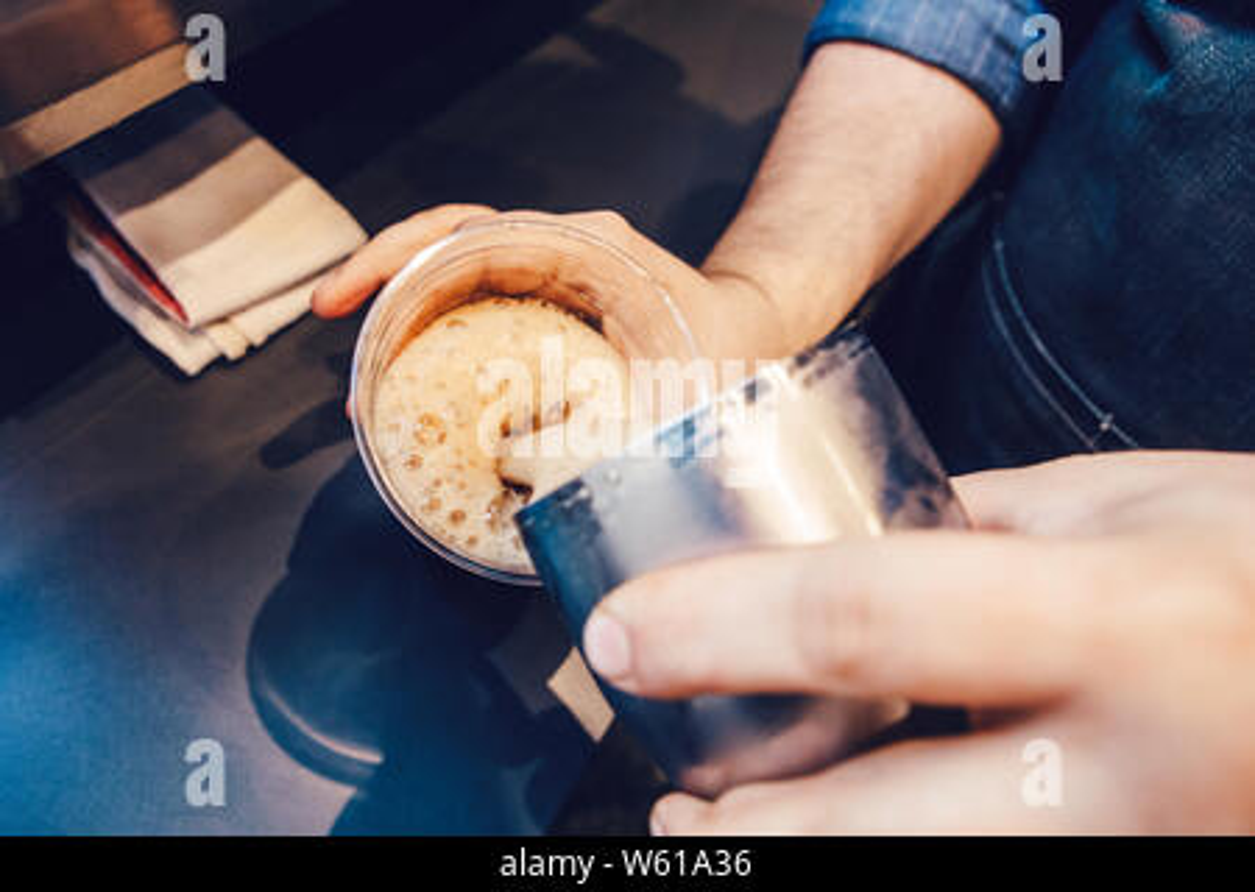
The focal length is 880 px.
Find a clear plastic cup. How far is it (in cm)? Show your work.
Location: (508, 277)
Edges: (352, 419), (623, 252)
Size in pixels = sqrt((623 - 352)^2 + (419 - 252)^2) = 318 px
Actual size: about 9.0 cm
Depth = focal length * actual size / size in pixels = 880 * 9.0 / 318 = 24.9 cm
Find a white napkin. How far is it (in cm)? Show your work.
Location: (202, 229)
Edges: (82, 146), (308, 305)
Size in pixels = sqrt((308 - 82)^2 + (305 - 146)^2) = 276 px
Actual size: about 9.1 cm
Depth = focal length * actual size / size in pixels = 880 * 9.1 / 276 = 29.0 cm
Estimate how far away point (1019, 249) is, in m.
0.320
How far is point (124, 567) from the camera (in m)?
0.267
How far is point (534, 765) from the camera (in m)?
0.265
